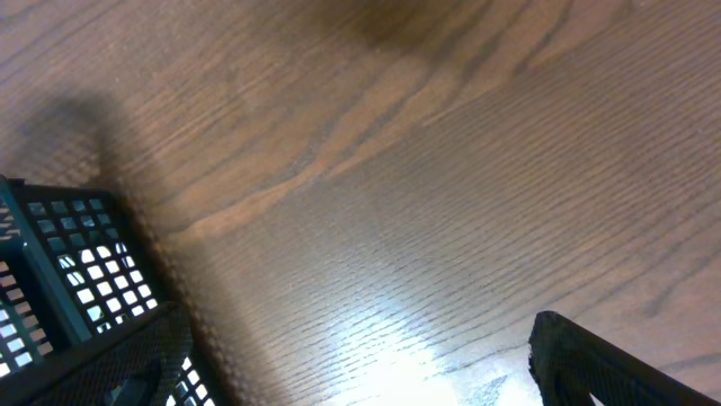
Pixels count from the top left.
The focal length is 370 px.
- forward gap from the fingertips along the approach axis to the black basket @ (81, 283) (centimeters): 11
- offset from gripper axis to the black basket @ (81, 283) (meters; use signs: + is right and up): -0.17, -0.07
